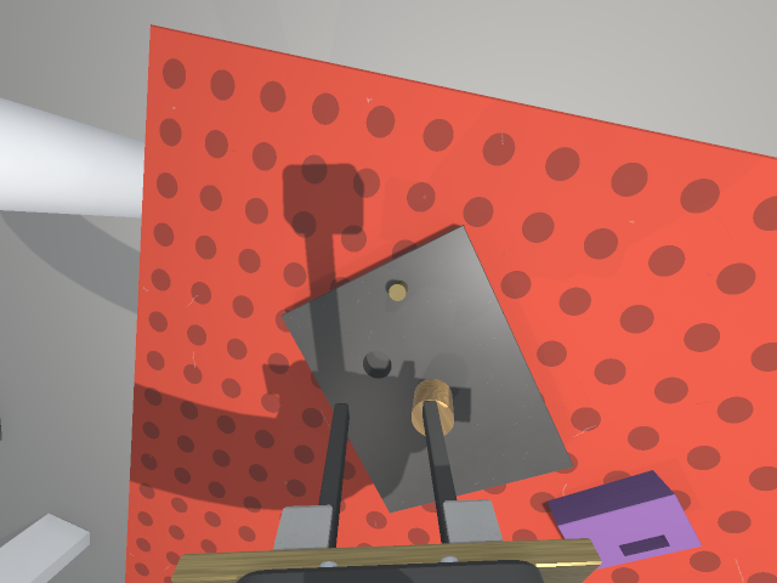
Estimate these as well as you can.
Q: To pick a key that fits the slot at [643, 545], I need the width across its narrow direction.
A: 1 centimeter
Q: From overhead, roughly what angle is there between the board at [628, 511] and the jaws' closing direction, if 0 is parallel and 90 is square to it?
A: 30°
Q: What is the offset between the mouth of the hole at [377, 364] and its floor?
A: 1 centimeter
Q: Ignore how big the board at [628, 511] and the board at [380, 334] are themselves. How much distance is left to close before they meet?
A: 4 centimeters
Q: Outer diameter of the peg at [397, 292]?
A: 1 centimeter
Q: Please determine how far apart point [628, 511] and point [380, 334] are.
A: 19 centimeters
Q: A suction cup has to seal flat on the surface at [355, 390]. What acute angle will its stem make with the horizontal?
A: 90°
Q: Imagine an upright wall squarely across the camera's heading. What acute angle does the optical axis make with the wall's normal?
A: 75°
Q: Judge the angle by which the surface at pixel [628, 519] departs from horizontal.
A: 0°
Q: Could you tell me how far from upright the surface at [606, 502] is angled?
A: 0°
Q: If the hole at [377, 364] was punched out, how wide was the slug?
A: 2 centimeters
